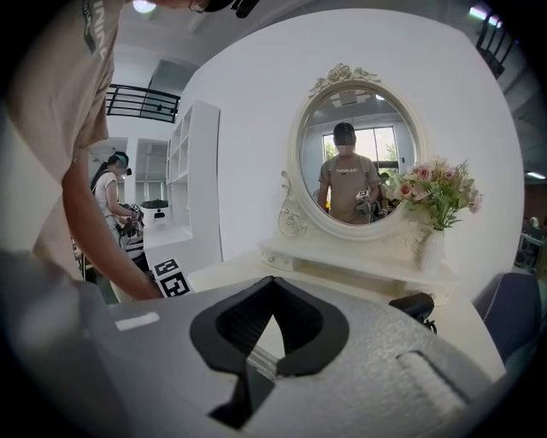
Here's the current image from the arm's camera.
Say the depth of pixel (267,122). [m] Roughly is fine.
~0.61 metres
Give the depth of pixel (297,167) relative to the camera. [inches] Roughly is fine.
~21 inches
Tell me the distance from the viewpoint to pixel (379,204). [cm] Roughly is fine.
~38 centimetres
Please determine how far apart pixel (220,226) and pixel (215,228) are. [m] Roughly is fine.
~0.04 metres
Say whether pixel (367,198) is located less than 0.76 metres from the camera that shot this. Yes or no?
yes
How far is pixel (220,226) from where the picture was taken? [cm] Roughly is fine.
~105 centimetres
